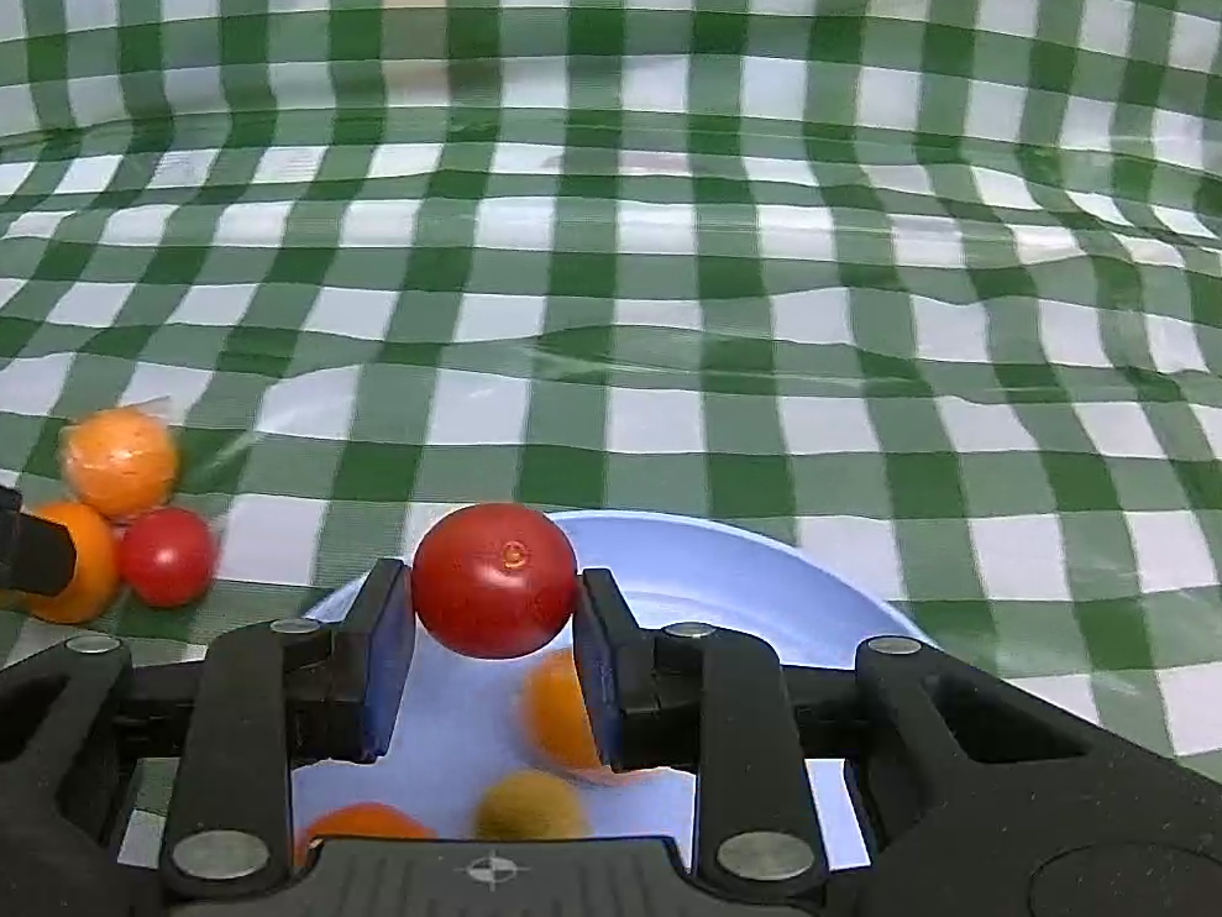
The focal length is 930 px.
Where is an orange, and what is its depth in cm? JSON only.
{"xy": [121, 465], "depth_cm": 27.9}
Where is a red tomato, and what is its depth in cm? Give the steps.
Position in the image: (492, 570)
Edge pixels: (494, 503), (494, 658)
Span in the image = 658 − 503 = 155 px
True span ≈ 2.4 cm
Distance from the camera = focal length × true span / span in the image = 930 × 2.4 / 155 = 14.4 cm
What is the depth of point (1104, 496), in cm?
26.9
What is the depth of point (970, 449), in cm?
29.2
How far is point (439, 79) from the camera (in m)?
0.459
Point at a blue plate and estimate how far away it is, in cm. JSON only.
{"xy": [457, 738], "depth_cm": 22.9}
